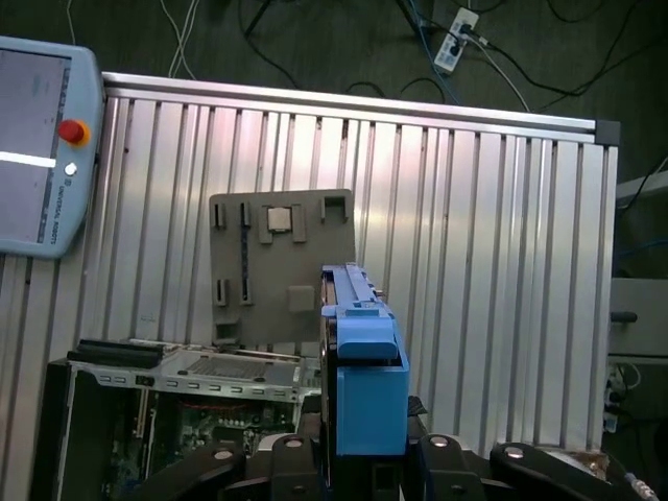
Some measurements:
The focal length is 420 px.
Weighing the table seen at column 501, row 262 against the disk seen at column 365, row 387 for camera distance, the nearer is the disk.
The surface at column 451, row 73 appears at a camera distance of 1490 millimetres.
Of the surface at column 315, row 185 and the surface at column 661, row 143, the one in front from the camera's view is the surface at column 315, row 185.
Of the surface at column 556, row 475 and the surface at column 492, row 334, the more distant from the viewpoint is the surface at column 492, row 334.
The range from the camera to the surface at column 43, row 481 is 413 millimetres.
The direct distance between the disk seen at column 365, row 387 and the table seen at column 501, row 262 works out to 555 millimetres.
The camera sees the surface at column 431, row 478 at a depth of 95 millimetres.
